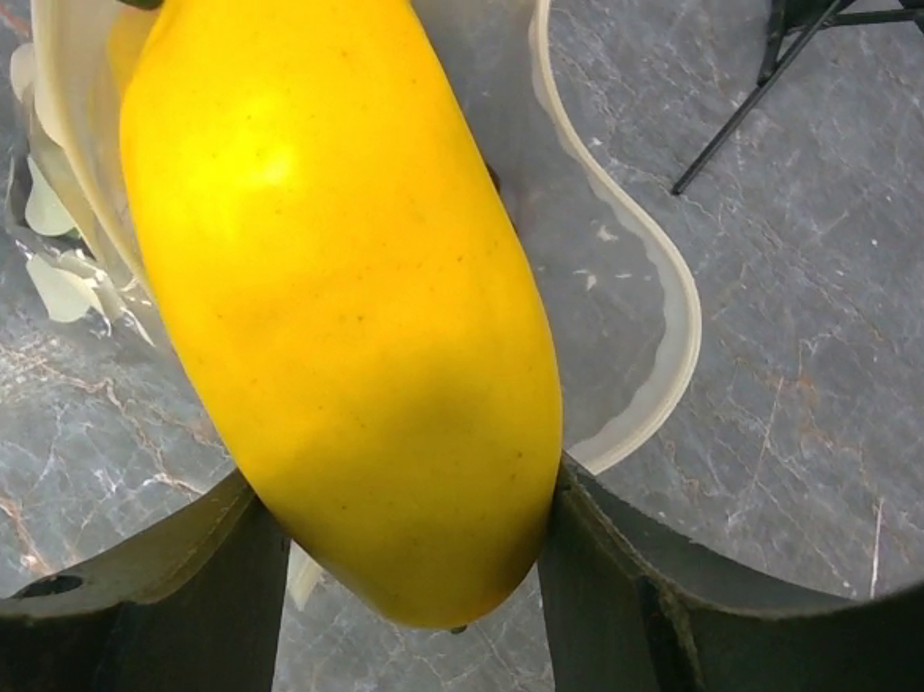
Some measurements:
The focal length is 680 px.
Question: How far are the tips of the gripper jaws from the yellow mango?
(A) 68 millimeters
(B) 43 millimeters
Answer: (A) 68 millimeters

